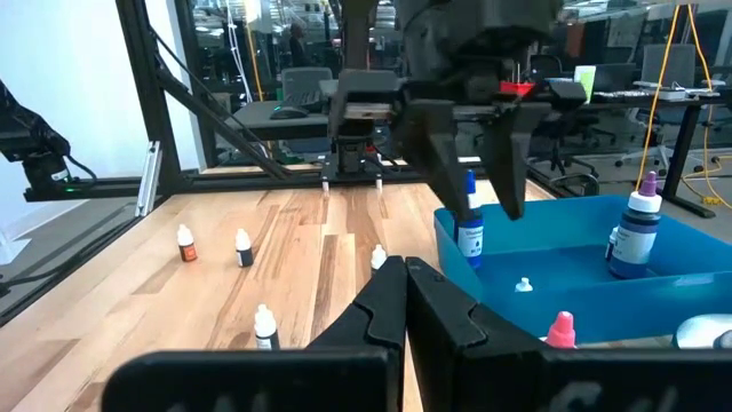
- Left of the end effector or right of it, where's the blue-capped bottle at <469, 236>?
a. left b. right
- b.
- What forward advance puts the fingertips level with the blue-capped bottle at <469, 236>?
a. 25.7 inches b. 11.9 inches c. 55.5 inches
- b.
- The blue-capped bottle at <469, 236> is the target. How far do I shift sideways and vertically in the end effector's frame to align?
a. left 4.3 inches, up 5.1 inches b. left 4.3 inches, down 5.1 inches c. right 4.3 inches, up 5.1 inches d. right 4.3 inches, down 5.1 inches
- d.
